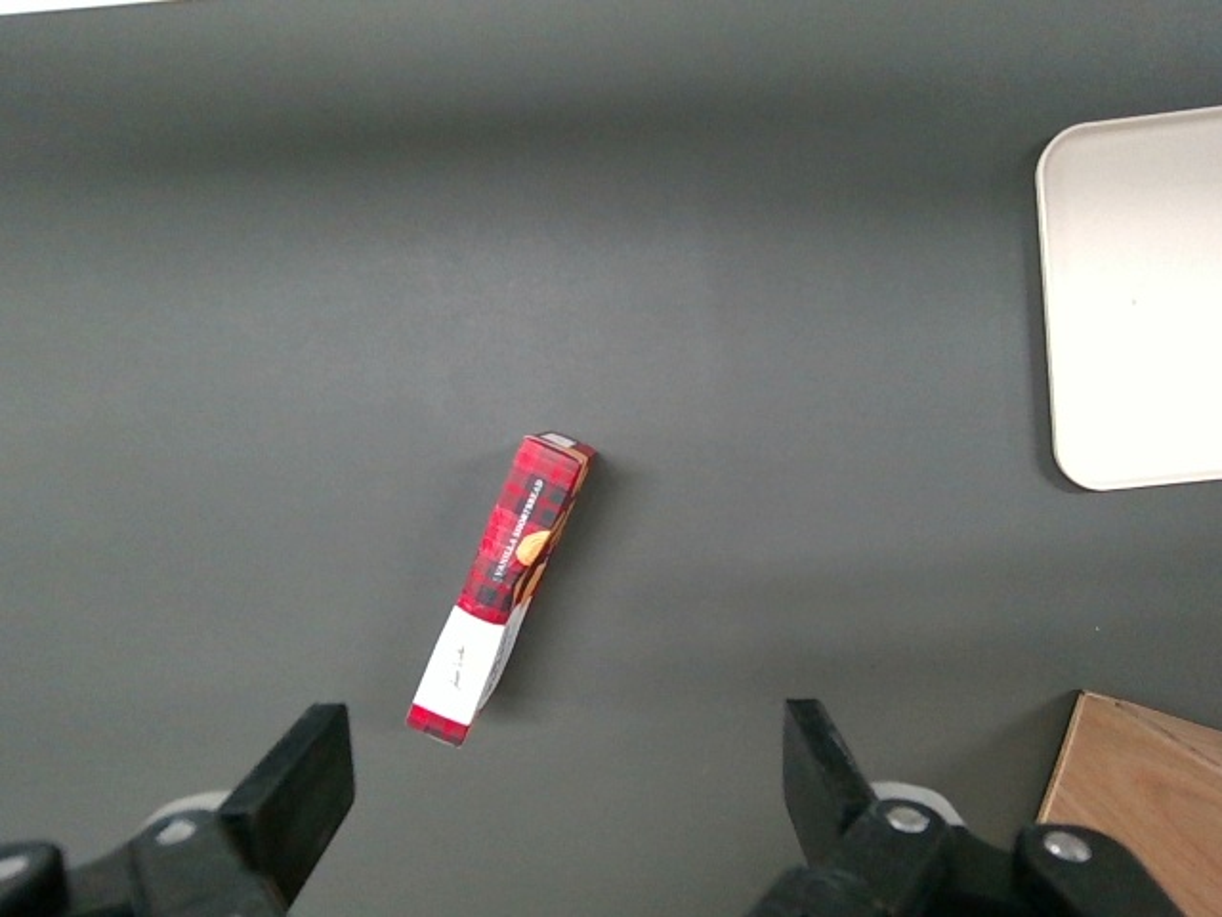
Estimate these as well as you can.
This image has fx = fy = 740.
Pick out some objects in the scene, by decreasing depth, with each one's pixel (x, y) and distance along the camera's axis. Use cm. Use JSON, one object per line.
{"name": "white tray", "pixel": [1131, 209], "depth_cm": 53.3}
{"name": "wooden block", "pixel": [1148, 780], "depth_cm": 47.8}
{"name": "red and white box", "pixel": [529, 516], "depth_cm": 47.6}

